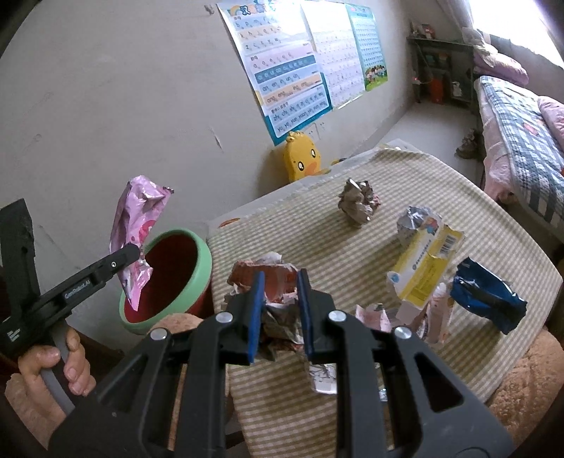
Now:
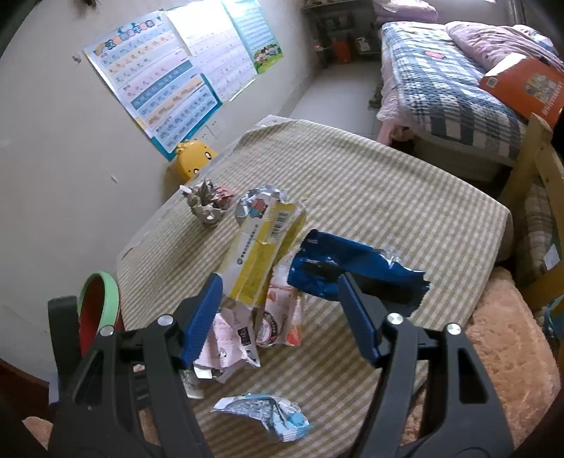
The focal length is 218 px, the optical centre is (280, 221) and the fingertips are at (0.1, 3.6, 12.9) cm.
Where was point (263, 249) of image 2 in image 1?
[433, 262]
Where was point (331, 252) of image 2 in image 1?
[477, 276]
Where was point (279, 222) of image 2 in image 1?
[447, 243]
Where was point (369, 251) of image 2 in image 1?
[500, 281]
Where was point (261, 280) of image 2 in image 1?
[432, 287]
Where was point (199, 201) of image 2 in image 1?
[362, 200]
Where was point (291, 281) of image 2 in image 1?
[452, 292]
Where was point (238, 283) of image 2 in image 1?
[408, 286]
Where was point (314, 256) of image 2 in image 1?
[465, 277]
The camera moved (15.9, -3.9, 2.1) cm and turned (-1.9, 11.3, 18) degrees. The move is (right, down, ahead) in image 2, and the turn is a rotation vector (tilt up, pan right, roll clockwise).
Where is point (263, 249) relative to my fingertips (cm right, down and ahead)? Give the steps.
Match in image 1: (433, 262)
Lens distortion: too large to triangulate
Depth ≈ 21.5 cm
Right of the camera = (x − centre x) × depth / focal length = (263 − 280) × 21.5 / 218 = -1.7 cm
Down from the camera = (y − centre y) × depth / focal length = (249 − 221) × 21.5 / 218 = 2.8 cm
Offset = (right, down, depth) − fingertips = (-1.7, 2.8, 21.5) − (0.1, 3.6, 12.9) = (-1.8, -0.8, 8.6) cm
Would the fingertips close on that exact spot? no
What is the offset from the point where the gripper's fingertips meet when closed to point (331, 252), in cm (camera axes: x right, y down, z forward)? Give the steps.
Match in image 1: (477, 276)
Lens distortion: too large to triangulate
Depth ≈ 19.5 cm
Right of the camera = (x − centre x) × depth / focal length = (331 − 280) × 19.5 / 218 = 4.6 cm
Down from the camera = (y − centre y) × depth / focal length = (252 − 221) × 19.5 / 218 = 2.8 cm
Offset = (right, down, depth) − fingertips = (4.6, 2.8, 19.5) − (0.1, 3.6, 12.9) = (4.5, -0.8, 6.6) cm
Would the fingertips close on that exact spot? no
